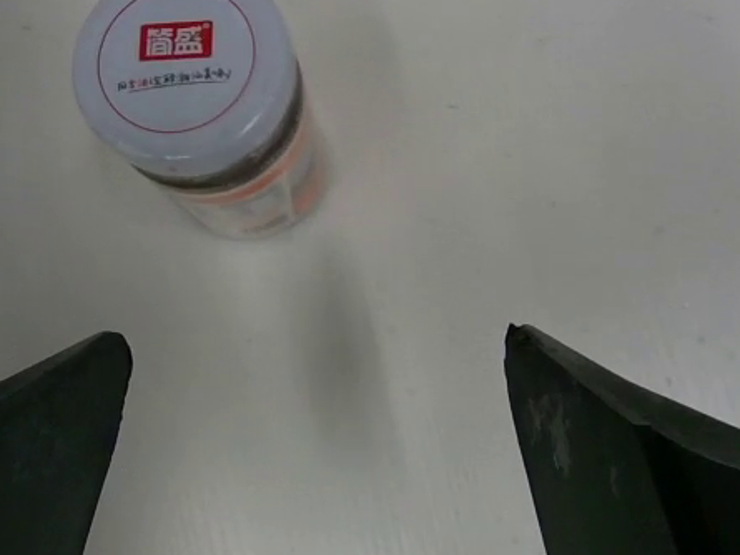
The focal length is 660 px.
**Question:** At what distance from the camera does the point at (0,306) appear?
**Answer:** 26.2 centimeters

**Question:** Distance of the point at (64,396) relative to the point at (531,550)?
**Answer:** 18.3 centimeters

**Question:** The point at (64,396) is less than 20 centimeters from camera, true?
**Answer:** yes

